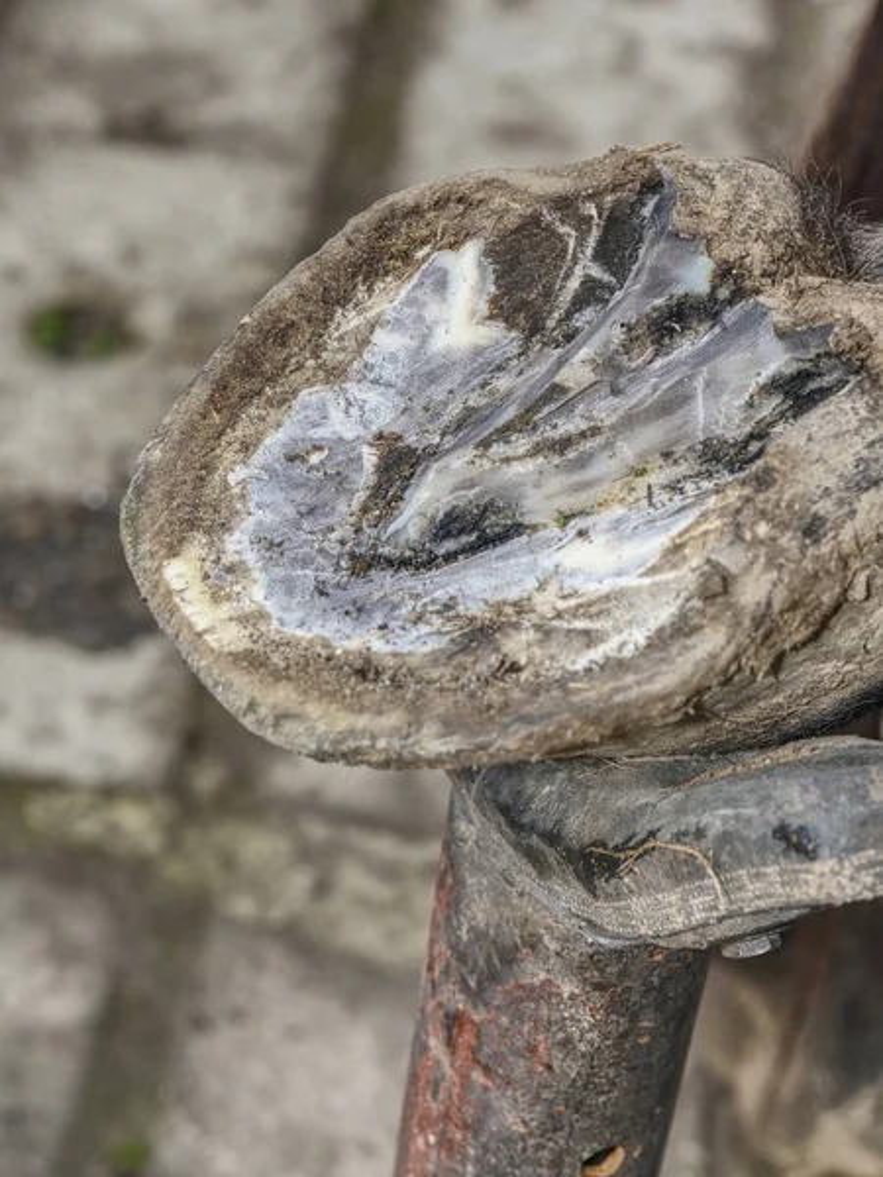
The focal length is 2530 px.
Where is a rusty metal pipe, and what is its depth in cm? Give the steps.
Location: (538, 1034)
Opposite edges: (456, 783), (597, 1176)
Size in pixels = √((597 − 456)² + (1176 − 783)²) = 418 px
True size ≈ 9.5 cm
Distance = focal length × true size / size in pixels = 2530 × 9.5 / 418 = 57.5 cm
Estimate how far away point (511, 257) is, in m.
0.547
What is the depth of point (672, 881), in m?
0.495
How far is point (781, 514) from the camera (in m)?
0.478
